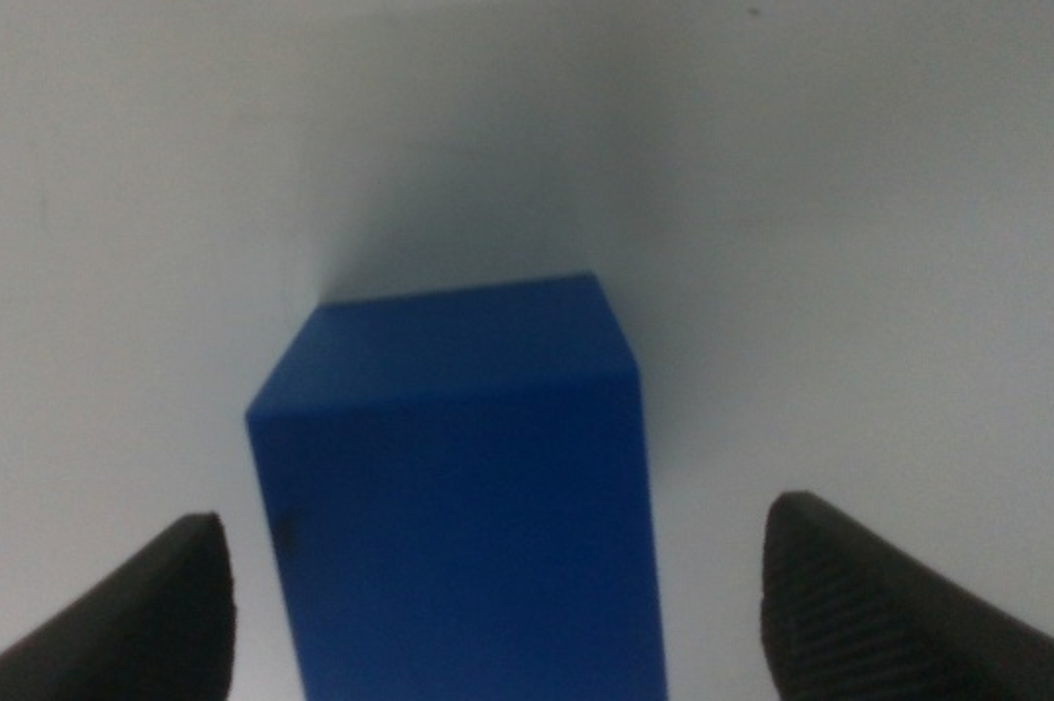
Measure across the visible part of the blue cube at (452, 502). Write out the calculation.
True size ≈ 5.3 cm
Edge pixels: (269, 519), (648, 485)
Apparent size = √((648 − 269)² + (519 − 485)²) = 381 px
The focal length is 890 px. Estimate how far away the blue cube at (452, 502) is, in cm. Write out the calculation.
Depth = focal length × true size / apparent size = 890 × 5.3 / 381 = 12.4 cm
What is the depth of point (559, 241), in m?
0.170
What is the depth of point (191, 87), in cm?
16.6
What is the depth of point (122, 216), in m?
0.174
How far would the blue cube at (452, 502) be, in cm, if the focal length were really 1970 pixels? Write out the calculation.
Depth = focal length × true size / apparent size = 1970 × 5.3 / 381 = 27.4 cm
